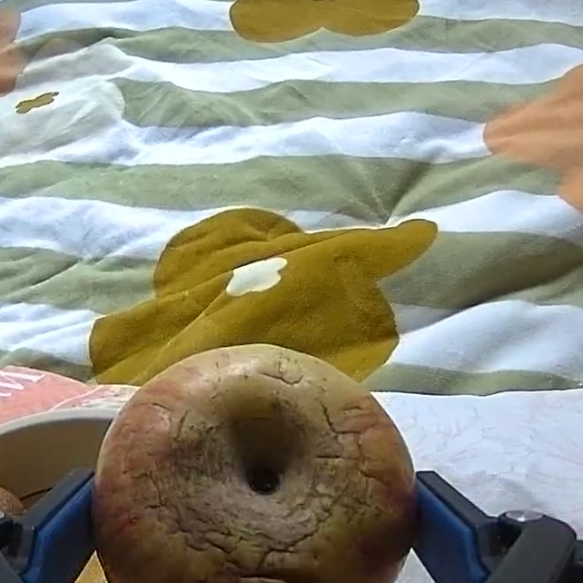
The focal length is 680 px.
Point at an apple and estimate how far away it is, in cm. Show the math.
Position in the image: (252, 482)
Opposite edges: (93, 505), (414, 505)
Size in pixels = 414 - 93 = 321 px
Actual size ≈ 5.7 cm
Distance = focal length × actual size / size in pixels = 680 × 5.7 / 321 = 12.1 cm
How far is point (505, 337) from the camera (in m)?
0.499
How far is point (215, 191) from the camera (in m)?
0.679
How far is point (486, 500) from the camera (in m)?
0.234
